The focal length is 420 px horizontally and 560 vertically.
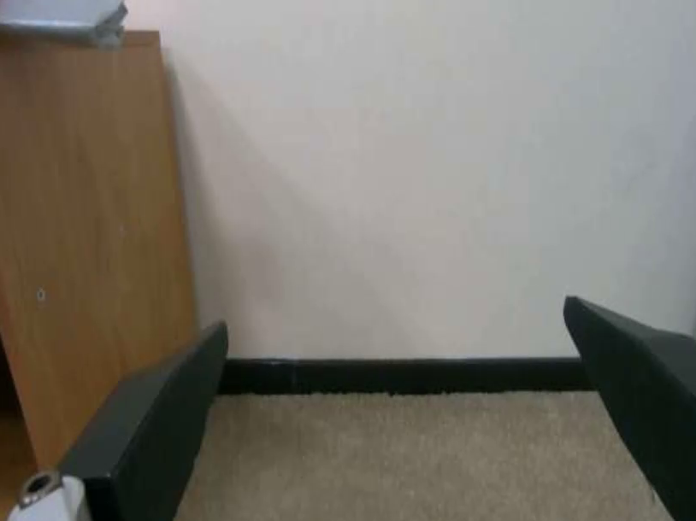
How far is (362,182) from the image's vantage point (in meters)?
0.641

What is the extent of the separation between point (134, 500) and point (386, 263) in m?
0.608

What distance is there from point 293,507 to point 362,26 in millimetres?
509

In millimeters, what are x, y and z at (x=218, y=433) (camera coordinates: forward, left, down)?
(682, 211, 213)

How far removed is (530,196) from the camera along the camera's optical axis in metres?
0.638

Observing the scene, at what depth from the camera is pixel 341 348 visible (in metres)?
0.725

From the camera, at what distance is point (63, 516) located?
0.065m

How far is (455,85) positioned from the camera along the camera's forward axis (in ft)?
1.956

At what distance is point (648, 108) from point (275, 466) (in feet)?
2.247

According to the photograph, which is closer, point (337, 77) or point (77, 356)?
point (77, 356)

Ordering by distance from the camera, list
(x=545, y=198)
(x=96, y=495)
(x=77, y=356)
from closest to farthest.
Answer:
(x=96, y=495)
(x=77, y=356)
(x=545, y=198)

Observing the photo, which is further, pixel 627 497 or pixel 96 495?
pixel 627 497

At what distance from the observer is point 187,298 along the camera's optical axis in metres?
0.669

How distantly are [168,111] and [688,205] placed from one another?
797 millimetres

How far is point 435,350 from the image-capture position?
2.370 ft

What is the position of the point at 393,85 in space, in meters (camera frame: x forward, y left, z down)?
(0.599, -0.066, -0.186)

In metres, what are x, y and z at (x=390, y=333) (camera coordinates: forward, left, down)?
(0.715, -0.074, 0.095)

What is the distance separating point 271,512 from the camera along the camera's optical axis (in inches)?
22.29

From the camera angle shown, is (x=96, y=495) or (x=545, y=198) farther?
(x=545, y=198)

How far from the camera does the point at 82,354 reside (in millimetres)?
418

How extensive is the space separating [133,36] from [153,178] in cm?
12.9

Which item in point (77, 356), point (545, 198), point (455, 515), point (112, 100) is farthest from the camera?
point (545, 198)

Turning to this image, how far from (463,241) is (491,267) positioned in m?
0.060
